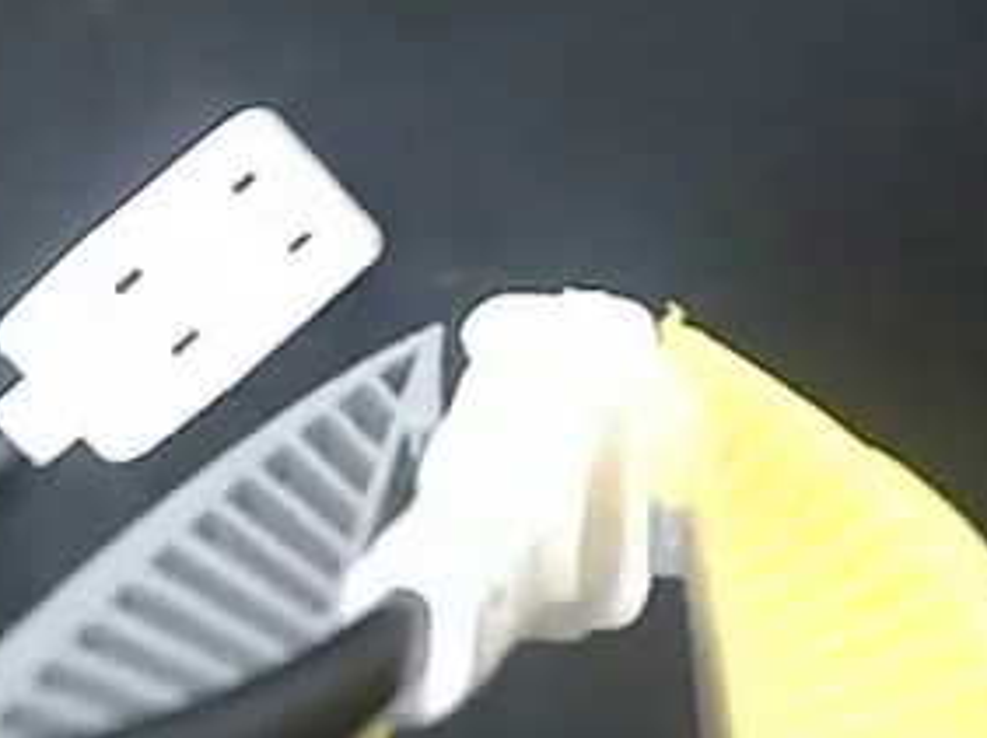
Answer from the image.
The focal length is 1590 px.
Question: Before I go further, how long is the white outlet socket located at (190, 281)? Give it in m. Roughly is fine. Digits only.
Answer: 0.06

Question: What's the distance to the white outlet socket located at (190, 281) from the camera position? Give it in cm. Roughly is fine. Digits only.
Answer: 24

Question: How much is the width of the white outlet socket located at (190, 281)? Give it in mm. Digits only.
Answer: 32

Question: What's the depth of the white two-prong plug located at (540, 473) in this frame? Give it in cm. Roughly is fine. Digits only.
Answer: 11

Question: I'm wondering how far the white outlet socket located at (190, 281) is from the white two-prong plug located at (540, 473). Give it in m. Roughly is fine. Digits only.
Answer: 0.14

